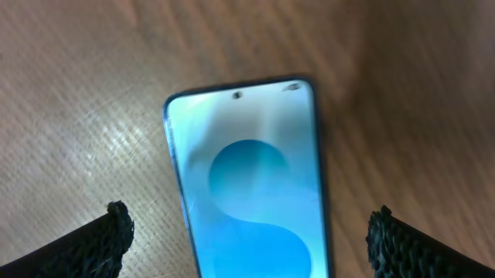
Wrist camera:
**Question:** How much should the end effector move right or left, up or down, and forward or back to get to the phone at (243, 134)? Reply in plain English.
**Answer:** 0.1 inches to the left, 0.7 inches up and 1.8 inches forward in the hand's frame.

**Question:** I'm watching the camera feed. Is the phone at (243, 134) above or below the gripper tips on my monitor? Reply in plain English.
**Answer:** In the image, the phone at (243, 134) is above the gripper tips.

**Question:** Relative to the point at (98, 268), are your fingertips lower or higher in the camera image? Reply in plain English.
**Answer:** The fingertips are higher in the camera image.

